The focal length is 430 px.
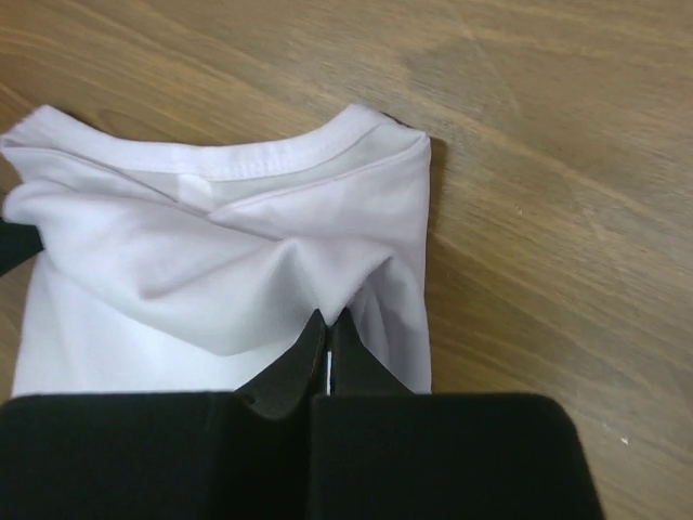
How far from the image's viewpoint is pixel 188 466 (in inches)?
1.21

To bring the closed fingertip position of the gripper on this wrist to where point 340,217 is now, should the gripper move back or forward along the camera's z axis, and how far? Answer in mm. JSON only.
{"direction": "forward", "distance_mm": 21}

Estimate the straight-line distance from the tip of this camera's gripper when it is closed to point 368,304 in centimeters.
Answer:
1.8

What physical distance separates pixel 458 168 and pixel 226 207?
0.330 ft

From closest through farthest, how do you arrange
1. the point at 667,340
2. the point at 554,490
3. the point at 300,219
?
the point at 554,490 → the point at 667,340 → the point at 300,219

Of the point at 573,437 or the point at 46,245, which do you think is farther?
the point at 46,245

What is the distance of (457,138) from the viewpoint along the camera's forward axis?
151 millimetres

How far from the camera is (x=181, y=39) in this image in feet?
0.612

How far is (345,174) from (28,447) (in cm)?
14.4

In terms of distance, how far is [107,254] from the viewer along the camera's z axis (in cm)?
19.4

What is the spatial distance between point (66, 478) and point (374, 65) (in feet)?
0.519

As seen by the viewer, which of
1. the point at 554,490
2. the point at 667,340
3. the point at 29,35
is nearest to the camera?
the point at 554,490

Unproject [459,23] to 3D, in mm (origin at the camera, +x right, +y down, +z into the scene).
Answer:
(38, -82, 144)

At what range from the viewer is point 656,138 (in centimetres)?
13.0

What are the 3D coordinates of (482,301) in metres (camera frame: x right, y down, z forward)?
(0.049, 0.015, 0.158)

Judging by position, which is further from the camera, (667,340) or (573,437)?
(667,340)

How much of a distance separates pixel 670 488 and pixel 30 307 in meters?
0.310

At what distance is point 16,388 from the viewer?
0.782 feet

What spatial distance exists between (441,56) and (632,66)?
0.059 meters

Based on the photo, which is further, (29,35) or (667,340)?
(29,35)

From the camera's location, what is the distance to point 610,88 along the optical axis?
0.432 feet

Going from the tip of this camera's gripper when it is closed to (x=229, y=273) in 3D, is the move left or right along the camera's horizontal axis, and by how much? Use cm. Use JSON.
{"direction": "left", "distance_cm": 4.1}

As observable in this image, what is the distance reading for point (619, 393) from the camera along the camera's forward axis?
146mm

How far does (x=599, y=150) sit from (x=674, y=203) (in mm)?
28

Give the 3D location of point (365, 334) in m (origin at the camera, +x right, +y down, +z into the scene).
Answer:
(0.006, 0.027, 0.158)

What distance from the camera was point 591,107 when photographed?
0.441 ft

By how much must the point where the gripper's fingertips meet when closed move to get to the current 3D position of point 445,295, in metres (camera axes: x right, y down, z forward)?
(0.043, -0.007, 0.014)
